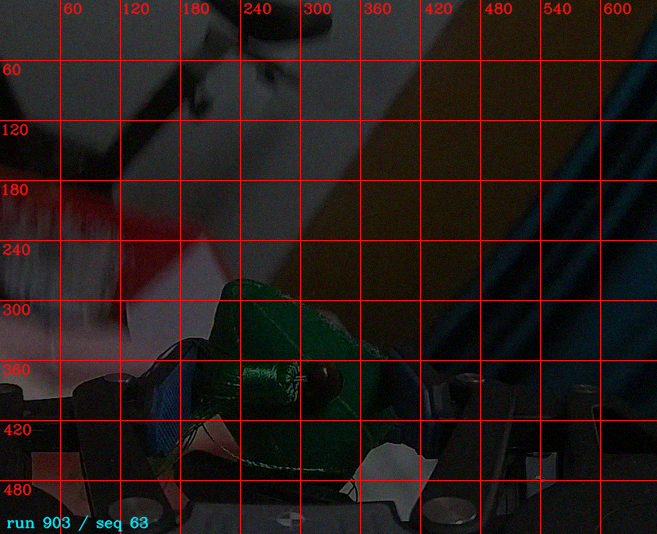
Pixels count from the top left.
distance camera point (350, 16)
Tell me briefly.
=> Looking through the camera, point (350, 16) is about 1075 mm away.
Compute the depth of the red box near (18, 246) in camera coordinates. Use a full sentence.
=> In this image, the depth of the red box near (18, 246) is roughly 383 mm.
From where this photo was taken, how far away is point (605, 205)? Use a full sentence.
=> From the viewpoint of this photo, point (605, 205) is 834 mm away.
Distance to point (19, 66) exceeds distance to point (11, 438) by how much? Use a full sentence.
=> Measured from the camera, point (19, 66) sits behind point (11, 438) by 946 mm.
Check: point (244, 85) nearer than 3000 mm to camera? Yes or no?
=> yes
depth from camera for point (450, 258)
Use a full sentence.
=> As far as I can tell, point (450, 258) is 891 mm from the camera.
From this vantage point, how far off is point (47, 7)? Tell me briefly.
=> The camera's distance to point (47, 7) comes out to 972 mm.
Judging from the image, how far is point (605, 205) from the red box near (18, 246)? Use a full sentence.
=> The segment joining point (605, 205) and the red box near (18, 246) has a length of 867 mm.
